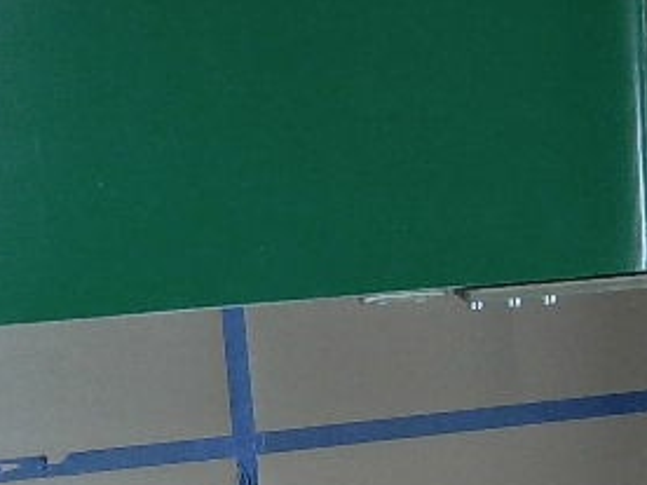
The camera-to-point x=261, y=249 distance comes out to 41 centimetres.
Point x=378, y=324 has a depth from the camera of 49 centimetres.
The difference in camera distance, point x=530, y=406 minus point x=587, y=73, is 9 centimetres.
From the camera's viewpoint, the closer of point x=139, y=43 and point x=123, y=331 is point x=139, y=43.
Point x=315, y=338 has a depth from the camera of 48 centimetres.
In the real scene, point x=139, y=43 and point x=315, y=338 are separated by 16 centimetres, point to point.
